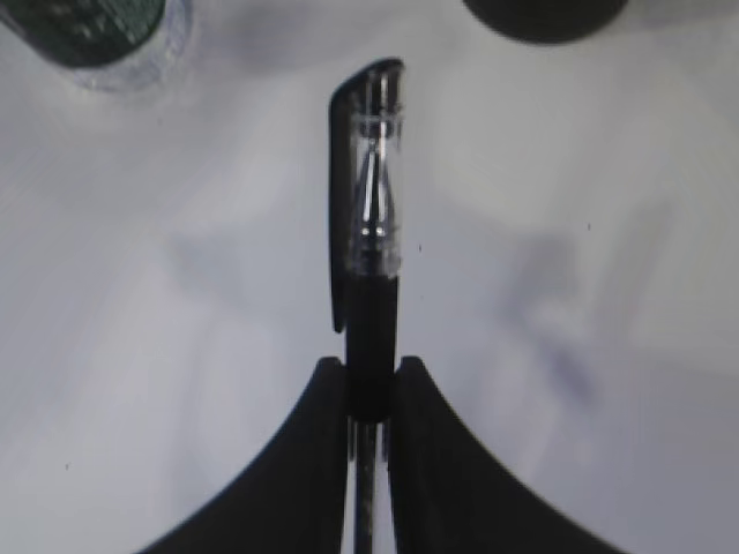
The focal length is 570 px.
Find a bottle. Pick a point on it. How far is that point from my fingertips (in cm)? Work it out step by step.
Where the fingertips would meet: at (366, 373), depth: about 12.1 cm
Bottle: at (113, 45), depth: about 20.0 cm
Forward = object depth - fingertip depth = 20.0 - 12.1 = 7.9 cm
Right of the fingertips: about -8.9 cm
Down from the fingertips: about -9.9 cm
Total distance = sqrt(forward^2 + right^2 + down^2) = sqrt(7.9^2 + (-8.9)^2 + (-9.9)^2) = 15.5 cm
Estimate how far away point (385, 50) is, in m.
0.243
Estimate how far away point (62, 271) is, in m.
0.236
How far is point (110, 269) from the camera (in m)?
0.234
